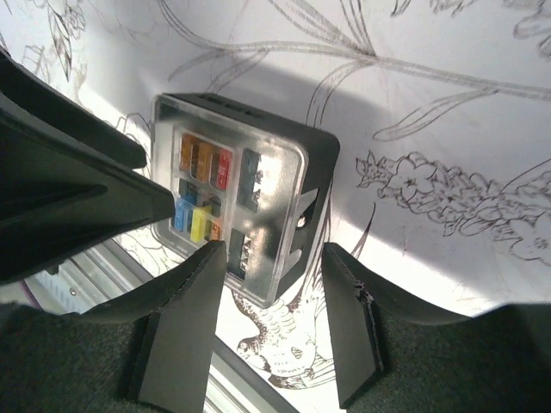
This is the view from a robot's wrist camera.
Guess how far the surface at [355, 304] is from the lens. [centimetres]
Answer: 8.7 centimetres
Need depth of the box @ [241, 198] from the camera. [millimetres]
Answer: 151 millimetres
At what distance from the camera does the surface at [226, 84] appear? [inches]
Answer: 7.2 inches
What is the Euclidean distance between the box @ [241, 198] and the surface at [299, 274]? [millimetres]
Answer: 57 millimetres
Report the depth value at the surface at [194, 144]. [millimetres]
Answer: 157 millimetres
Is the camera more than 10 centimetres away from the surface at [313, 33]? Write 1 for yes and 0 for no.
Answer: 1
